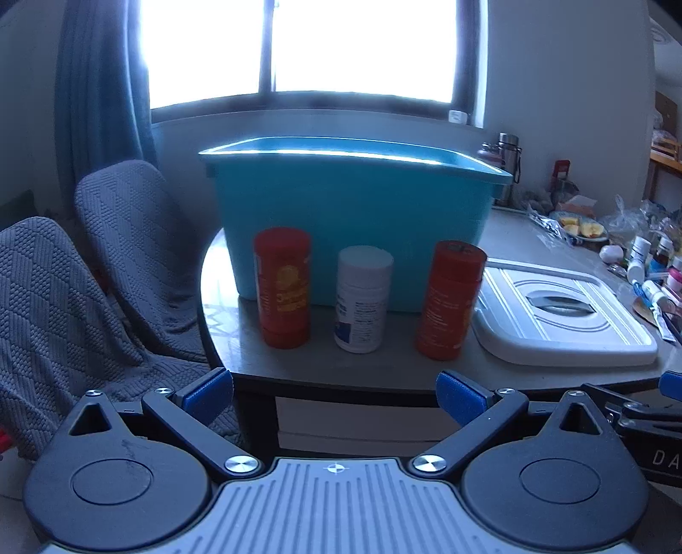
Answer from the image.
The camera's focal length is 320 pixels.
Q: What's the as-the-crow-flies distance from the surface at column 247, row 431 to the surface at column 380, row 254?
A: About 268 mm.
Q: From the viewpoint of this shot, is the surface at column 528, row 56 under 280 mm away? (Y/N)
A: N
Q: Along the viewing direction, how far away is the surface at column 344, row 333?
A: Roughly 293 mm.
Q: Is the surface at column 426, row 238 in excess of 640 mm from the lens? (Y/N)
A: N
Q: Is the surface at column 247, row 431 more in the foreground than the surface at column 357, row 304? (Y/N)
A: N
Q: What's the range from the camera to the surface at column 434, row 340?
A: Estimated at 286 mm.
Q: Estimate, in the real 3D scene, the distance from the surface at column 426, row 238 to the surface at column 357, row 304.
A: About 93 mm.
